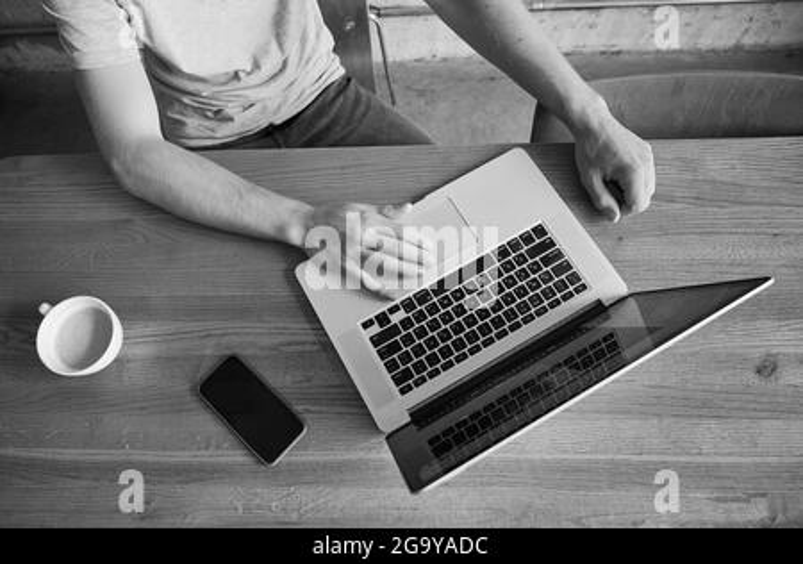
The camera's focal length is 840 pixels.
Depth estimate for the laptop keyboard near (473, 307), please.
90.4 cm

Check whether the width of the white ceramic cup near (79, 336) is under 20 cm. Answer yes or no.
yes

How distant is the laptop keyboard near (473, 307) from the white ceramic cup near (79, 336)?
42.7 cm

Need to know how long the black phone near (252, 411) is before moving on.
11.3 cm

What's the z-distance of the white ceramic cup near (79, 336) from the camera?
91.2 cm

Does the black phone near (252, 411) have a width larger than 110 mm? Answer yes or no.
no

